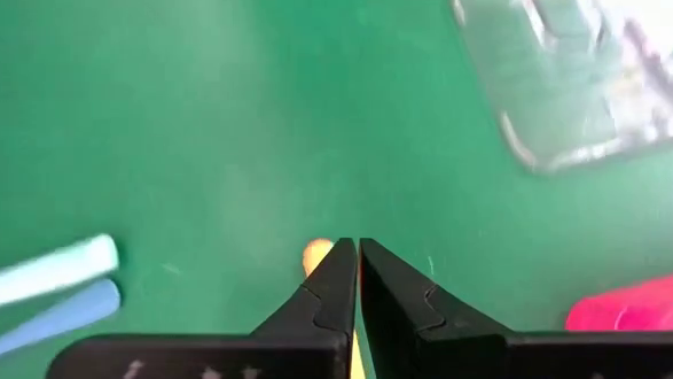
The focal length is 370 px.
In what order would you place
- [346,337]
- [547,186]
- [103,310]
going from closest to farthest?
[346,337]
[103,310]
[547,186]

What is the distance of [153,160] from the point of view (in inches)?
8.64

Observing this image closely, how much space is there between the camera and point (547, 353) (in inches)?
1.38

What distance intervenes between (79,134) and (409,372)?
0.784 feet

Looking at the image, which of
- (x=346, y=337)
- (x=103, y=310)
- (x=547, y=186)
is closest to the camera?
(x=346, y=337)

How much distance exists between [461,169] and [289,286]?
4.80 inches

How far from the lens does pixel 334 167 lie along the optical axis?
8.74 inches

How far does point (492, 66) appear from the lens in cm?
23.7

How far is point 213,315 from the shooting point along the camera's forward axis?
0.204 m

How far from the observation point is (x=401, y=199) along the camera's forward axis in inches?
8.64

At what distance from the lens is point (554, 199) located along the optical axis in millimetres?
222

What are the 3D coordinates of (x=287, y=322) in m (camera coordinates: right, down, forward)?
(-0.008, 0.022, 0.061)

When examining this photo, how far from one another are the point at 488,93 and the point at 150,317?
0.239 m

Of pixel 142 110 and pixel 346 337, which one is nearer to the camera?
pixel 346 337

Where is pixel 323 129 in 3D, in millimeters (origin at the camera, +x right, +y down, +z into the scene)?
(-8, -37, 226)

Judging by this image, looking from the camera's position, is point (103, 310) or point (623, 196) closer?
point (103, 310)

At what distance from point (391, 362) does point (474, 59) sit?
0.214 metres

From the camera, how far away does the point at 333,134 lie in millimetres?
225

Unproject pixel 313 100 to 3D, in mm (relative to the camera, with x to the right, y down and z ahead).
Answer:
(-14, -55, 229)

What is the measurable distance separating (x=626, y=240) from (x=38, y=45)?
1.250ft

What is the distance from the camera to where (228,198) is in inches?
8.51

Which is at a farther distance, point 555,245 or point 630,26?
point 630,26

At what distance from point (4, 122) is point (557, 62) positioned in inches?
13.69
